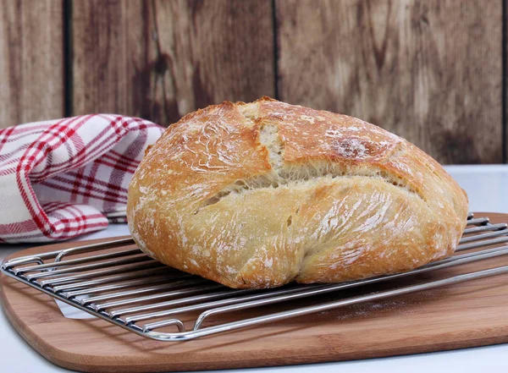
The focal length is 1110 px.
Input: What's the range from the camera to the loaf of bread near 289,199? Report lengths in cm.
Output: 71.7 centimeters.
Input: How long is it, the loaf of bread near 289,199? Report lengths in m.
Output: 0.220 meters.
